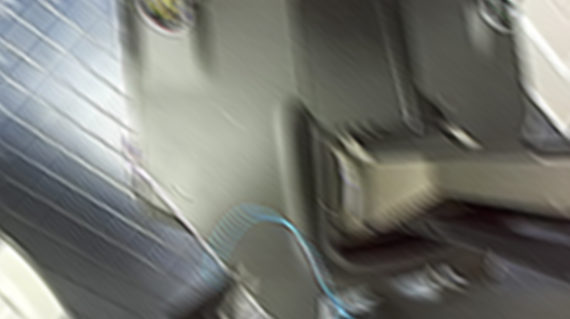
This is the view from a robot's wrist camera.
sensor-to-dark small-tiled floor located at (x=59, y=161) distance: 60.9 cm.
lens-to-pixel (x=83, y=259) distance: 62.8 cm.
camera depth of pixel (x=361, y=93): 47.6 cm.
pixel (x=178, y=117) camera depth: 37.6 cm.
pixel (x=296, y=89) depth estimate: 41.7 cm.
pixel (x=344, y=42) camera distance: 48.7 cm.
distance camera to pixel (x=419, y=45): 47.5 cm.
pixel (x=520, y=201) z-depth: 19.1 cm.
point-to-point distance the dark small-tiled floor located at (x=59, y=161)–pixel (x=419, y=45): 69.9 cm.
